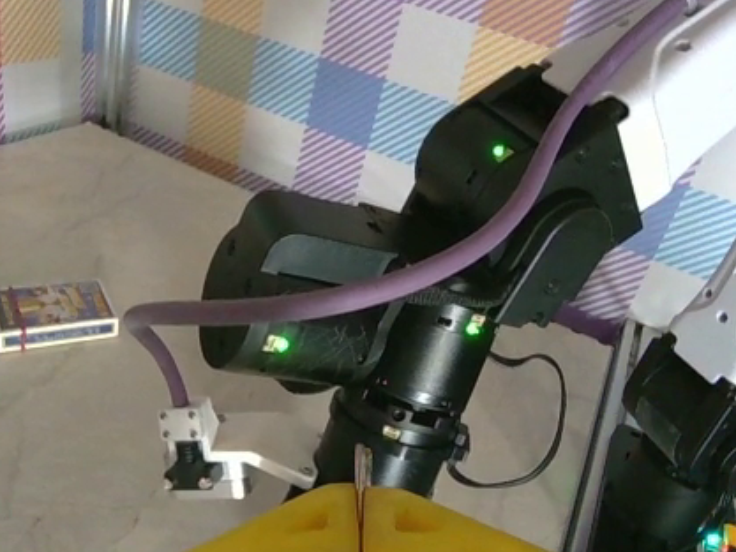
### How far does the surface at [694, 147] lie from the point of view of this shot (meters)? Just the number.
0.272

### How far does the surface at [242, 505] lie from the point of view of this shot (meters)? Just the number.
0.442

### How far does the surface at [83, 334] lie from the point of view of this shot (meters)? Just the number.
0.532

### How far does the surface at [712, 334] lie from the point of view of this shot (meters)? Just the number.
0.420

### How far does the surface at [119, 325] lie from the point of view of this shot (meters)? Just the number.
0.546

### How far does the surface at [315, 177] lie from the point of view of this shot (meters)? Just the number.
0.897

### Please verify whether the lens is less than 0.7 metres from the surface at [249, 425]. Answer yes or no.
Yes

